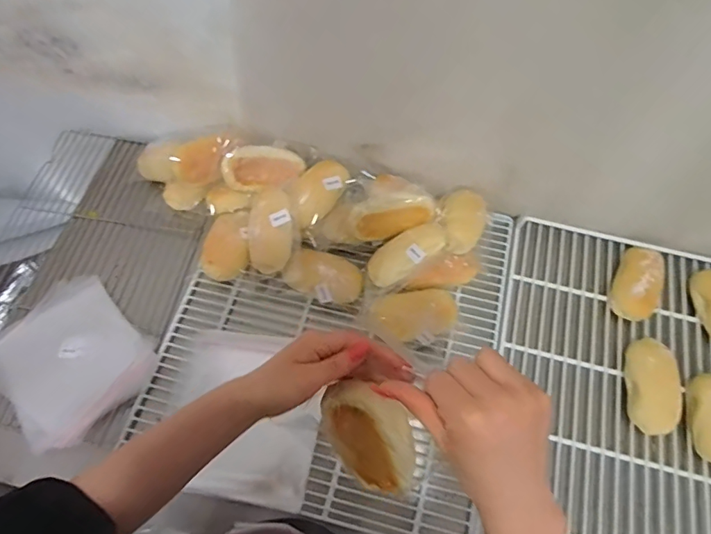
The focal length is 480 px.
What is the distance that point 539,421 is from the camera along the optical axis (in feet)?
1.00

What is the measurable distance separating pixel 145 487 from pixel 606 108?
2.076 feet

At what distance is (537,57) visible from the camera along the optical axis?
22.10 inches

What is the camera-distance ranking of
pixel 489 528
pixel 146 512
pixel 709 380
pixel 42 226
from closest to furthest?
pixel 489 528
pixel 146 512
pixel 709 380
pixel 42 226

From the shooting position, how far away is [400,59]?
0.56 meters

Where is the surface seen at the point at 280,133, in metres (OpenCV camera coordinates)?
(-0.115, -0.207, 0.740)

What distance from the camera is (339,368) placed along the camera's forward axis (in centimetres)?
37.5

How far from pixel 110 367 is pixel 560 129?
698mm

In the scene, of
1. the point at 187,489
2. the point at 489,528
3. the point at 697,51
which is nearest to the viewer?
the point at 489,528

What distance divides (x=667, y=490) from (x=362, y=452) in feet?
1.64

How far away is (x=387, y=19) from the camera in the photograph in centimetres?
52.7

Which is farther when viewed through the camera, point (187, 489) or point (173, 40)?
point (173, 40)

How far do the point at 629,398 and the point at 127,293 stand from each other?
0.78 meters

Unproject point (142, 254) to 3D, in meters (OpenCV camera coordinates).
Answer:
(-0.353, -0.020, 0.792)

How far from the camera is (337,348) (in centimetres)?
38.0

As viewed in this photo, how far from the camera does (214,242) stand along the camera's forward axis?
30.28 inches

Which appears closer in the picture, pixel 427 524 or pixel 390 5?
pixel 390 5

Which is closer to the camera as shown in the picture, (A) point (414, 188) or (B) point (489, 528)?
(B) point (489, 528)

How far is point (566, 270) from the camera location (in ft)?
2.60

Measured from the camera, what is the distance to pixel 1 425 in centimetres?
65.8

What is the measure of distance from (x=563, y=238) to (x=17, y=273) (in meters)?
1.17

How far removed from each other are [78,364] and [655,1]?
0.85m

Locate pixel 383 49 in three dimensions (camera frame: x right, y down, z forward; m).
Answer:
(0.032, -0.251, 0.552)
